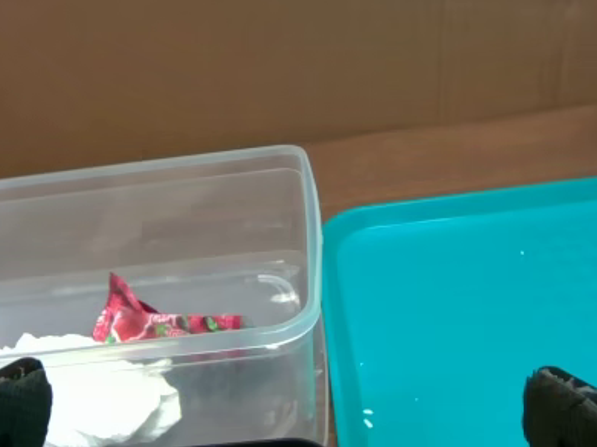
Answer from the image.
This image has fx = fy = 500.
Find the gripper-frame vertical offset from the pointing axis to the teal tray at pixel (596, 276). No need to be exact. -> The TCP, moving up or down in gripper coordinates to center on the teal tray at pixel (596, 276), needs to go 5 in down.
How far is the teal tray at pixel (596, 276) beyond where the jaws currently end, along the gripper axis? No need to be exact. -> Measured along the approach axis, the fingertips are short of the teal tray at pixel (596, 276) by 9 in.
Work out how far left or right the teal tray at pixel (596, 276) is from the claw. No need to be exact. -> For the fingers to line up with the teal tray at pixel (596, 276), the hand should shift 8 in to the right.
